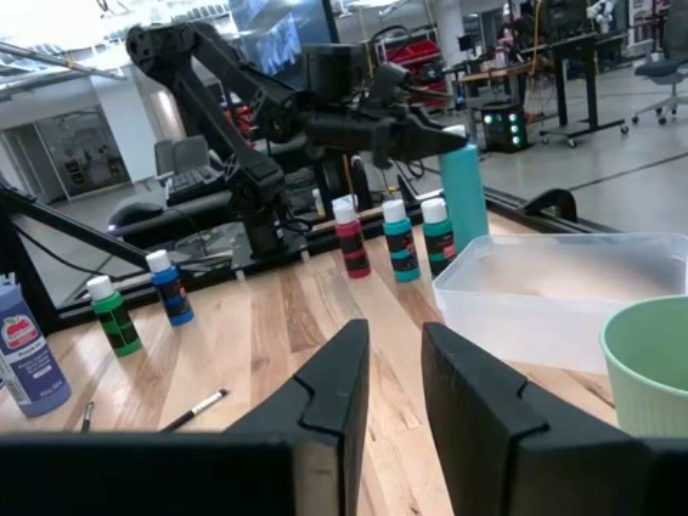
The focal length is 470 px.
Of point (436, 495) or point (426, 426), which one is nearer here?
point (436, 495)

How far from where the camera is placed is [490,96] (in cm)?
456.6

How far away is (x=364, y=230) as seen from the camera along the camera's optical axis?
786 mm

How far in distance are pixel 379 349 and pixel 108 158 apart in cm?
489.2

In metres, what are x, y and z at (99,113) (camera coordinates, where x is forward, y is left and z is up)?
(4.473, 2.332, 1.375)

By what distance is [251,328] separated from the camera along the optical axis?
0.569 m

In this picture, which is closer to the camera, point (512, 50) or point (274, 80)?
point (274, 80)

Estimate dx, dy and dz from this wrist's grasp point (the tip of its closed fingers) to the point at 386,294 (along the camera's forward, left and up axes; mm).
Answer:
(458, -39, -25)

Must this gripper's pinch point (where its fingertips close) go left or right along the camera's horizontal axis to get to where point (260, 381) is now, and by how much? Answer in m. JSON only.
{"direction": "left", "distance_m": 0.095}

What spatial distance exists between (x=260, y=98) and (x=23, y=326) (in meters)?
0.392

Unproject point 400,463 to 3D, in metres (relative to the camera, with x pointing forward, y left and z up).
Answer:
(0.315, -0.039, -0.141)

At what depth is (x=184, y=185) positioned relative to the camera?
4.045ft

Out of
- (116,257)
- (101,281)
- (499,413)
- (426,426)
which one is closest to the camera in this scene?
(499,413)

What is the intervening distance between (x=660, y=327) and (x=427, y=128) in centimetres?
38.9

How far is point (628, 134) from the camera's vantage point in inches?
168.30

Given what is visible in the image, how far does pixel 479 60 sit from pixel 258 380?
468.3 centimetres

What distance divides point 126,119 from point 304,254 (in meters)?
4.508

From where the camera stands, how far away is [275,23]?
1.194 meters

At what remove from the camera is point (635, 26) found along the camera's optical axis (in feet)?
13.979

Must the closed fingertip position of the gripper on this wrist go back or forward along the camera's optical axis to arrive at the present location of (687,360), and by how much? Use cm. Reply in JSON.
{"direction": "forward", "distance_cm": 12.9}

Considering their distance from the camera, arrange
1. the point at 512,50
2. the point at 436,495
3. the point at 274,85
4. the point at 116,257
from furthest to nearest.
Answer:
the point at 512,50 > the point at 116,257 > the point at 274,85 > the point at 436,495

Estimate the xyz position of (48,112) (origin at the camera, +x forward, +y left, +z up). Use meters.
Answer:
(4.288, 2.706, 1.331)

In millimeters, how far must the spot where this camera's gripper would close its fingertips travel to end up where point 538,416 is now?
48

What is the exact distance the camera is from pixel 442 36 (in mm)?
4606

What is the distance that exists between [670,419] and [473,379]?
165 millimetres

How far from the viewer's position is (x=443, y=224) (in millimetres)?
543

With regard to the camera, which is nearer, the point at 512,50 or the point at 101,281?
the point at 101,281
